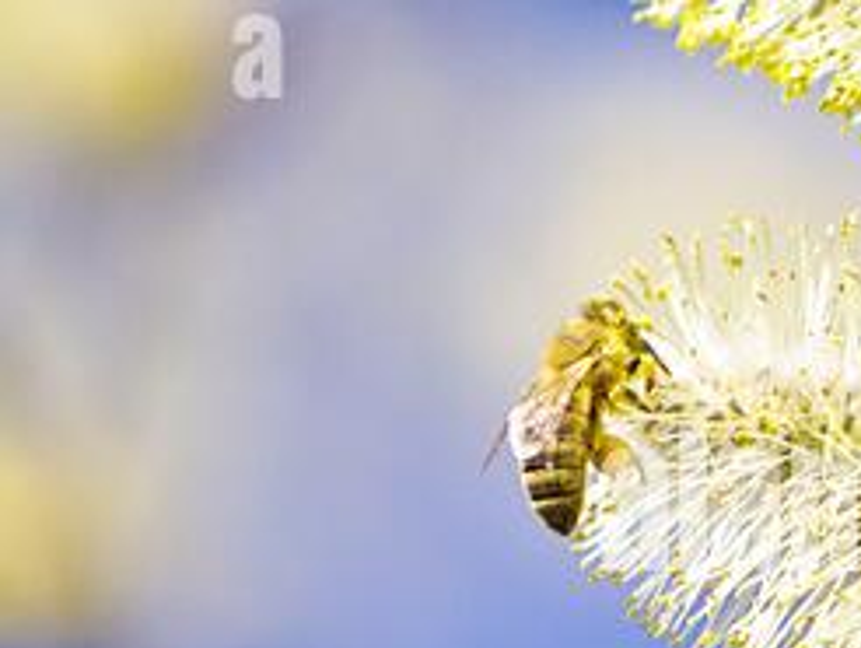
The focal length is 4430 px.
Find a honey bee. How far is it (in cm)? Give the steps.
Position in the image: (575, 411)
Endpoints: (540, 516), (614, 302)
Size in the image = √((614 − 540)² + (516 − 302)²) = 226 px
Actual size ≈ 1.3 cm
Depth = focal length × actual size / size in the image = 4430 × 1.3 / 226 = 25.5 cm
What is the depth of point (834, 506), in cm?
24.6
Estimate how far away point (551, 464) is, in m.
0.256
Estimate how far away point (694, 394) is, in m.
0.253
